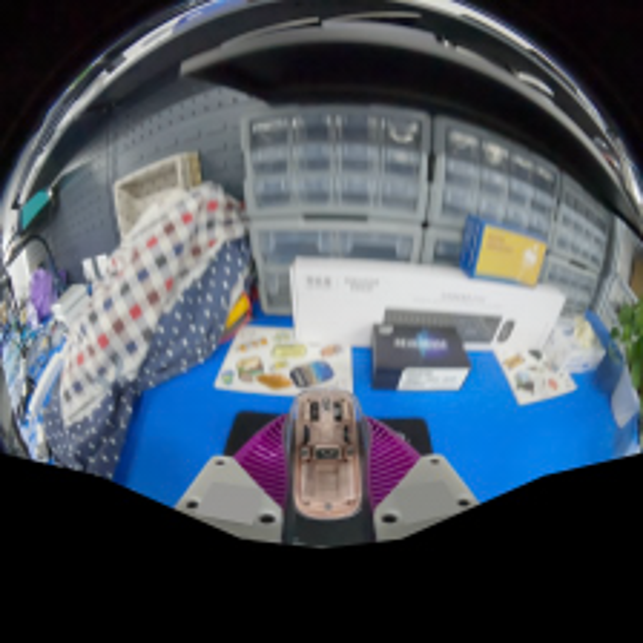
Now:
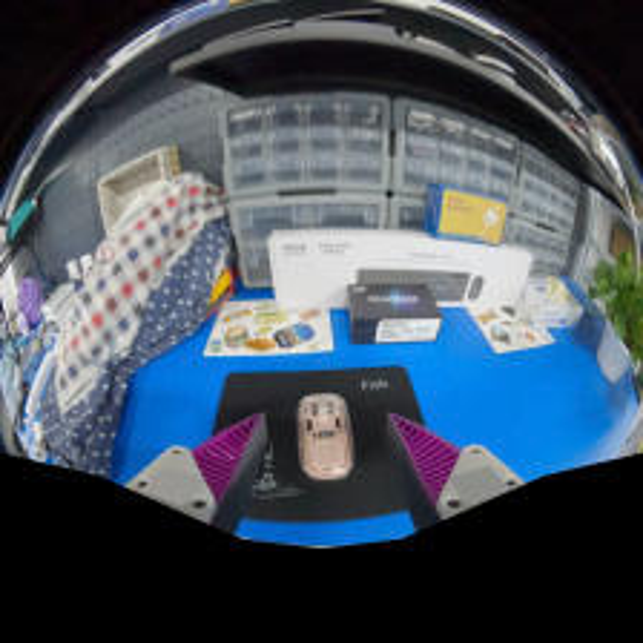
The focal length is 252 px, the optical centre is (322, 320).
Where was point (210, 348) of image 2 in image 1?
[222, 379]
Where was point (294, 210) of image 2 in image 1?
[320, 237]
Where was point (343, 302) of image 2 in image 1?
[367, 341]
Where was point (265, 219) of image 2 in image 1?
[288, 244]
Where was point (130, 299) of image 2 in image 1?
[139, 322]
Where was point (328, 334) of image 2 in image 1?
[348, 376]
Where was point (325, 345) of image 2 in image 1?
[344, 388]
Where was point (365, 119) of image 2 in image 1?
[403, 138]
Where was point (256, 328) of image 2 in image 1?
[272, 362]
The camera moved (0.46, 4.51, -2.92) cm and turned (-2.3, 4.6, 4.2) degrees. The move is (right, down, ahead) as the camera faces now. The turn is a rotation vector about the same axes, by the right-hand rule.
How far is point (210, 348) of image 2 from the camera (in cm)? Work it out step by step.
Same point in image 1: (222, 379)
Lens distortion: too large to triangulate
Depth by eye ≈ 39.2 cm
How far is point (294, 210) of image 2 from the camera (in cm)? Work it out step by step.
Same point in image 1: (320, 237)
Lens distortion: too large to triangulate
Depth by eye ≈ 41.5 cm
